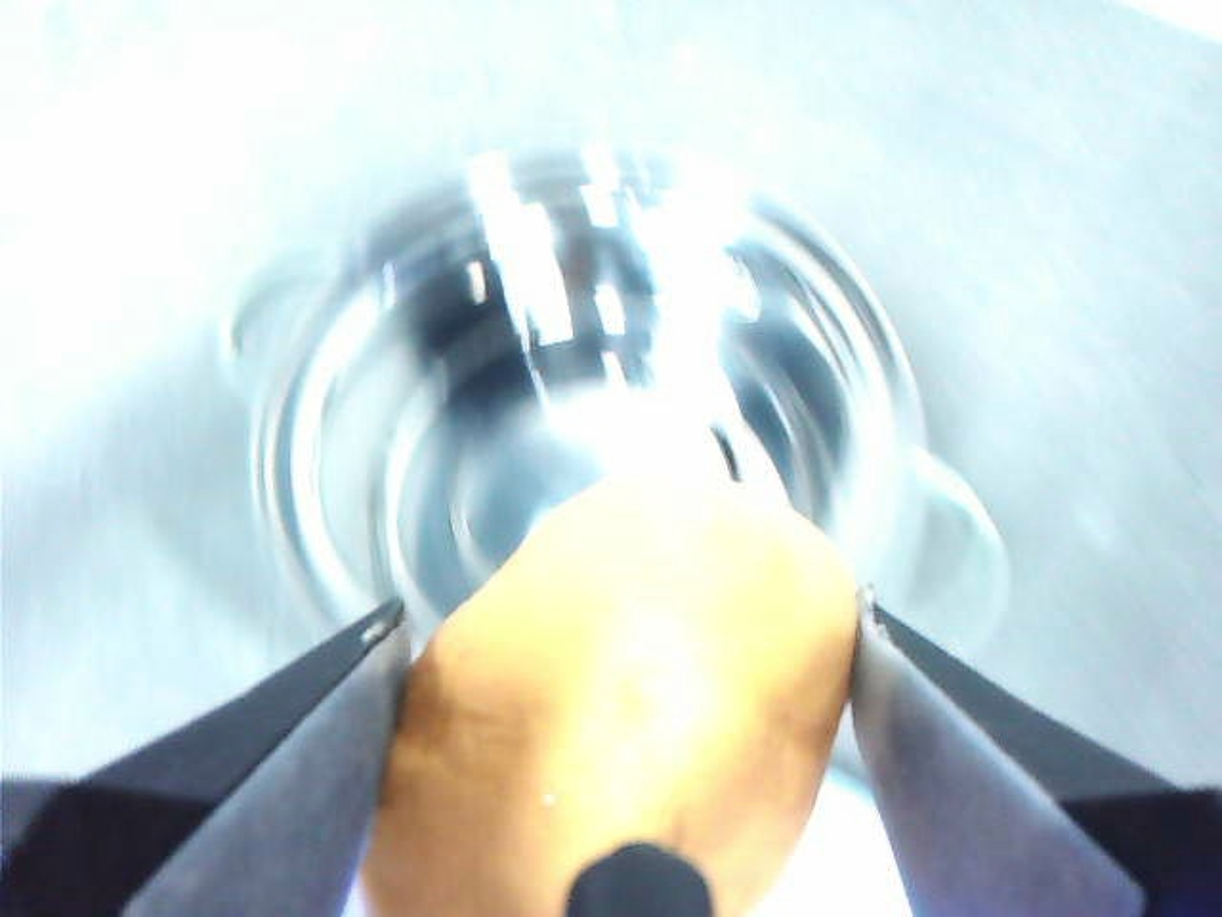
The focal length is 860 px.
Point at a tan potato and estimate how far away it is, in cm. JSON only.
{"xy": [642, 682], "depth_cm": 9.8}
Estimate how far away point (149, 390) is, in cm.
46.5
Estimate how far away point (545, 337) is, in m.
0.388
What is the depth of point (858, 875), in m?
0.368
